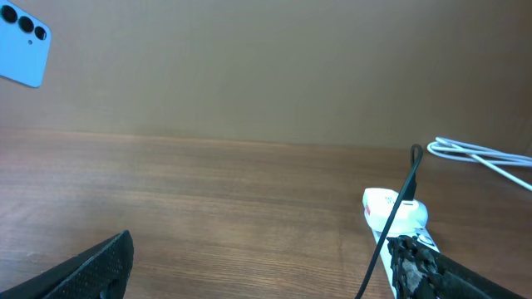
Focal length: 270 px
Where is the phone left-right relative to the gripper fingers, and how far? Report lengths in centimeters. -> left 22.9 cm
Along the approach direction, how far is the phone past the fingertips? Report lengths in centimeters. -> 20.5 cm
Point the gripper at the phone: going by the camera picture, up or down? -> up
